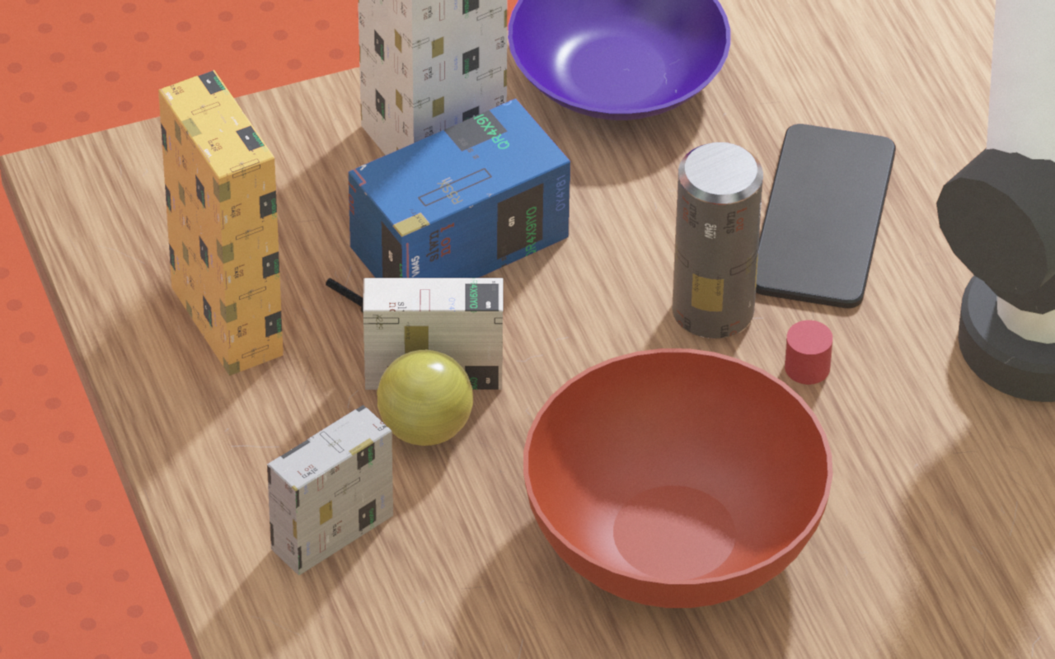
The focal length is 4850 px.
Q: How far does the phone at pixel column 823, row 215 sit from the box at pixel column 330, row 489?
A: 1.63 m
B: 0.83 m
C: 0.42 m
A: C
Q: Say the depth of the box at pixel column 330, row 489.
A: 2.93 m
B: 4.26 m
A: A
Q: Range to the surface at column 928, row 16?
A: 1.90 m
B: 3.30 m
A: B
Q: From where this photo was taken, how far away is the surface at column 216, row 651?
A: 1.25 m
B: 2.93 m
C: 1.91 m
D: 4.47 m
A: B
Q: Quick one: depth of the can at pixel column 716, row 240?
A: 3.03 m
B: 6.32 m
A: A
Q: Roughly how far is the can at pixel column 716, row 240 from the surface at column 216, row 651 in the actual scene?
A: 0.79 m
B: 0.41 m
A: B
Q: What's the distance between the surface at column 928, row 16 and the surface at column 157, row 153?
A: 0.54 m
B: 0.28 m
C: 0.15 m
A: A
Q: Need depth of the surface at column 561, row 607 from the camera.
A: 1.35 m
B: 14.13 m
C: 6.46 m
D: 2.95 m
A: D
